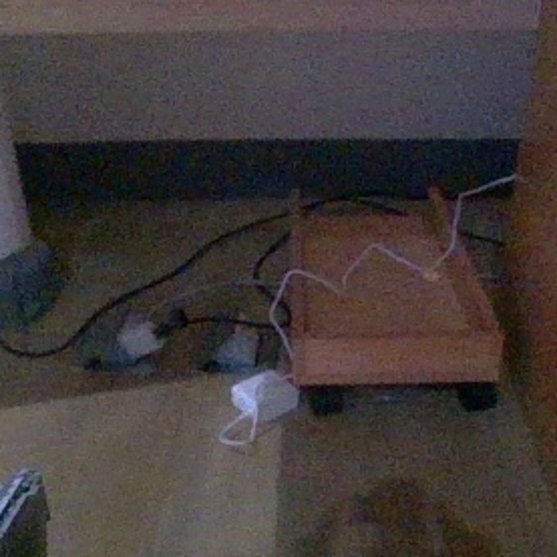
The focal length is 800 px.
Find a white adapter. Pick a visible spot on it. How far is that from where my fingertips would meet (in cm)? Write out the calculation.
Where the fingertips would meet: pixel (363, 503), depth ≈ 10.0 cm
White adapter: pixel (266, 395), depth ≈ 98.3 cm
Forward = object depth - fingertip depth = 98.3 - 10.0 = 88.3 cm
Right of the fingertips ≈ -4.9 cm
Down from the fingertips ≈ 6.5 cm
Total distance = √(forward² + right² + down²) = √(88.3² + (-4.9)² + 6.5²) = 88.7 cm
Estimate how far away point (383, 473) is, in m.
0.90
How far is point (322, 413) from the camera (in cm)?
98.3
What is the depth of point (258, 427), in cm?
96.1
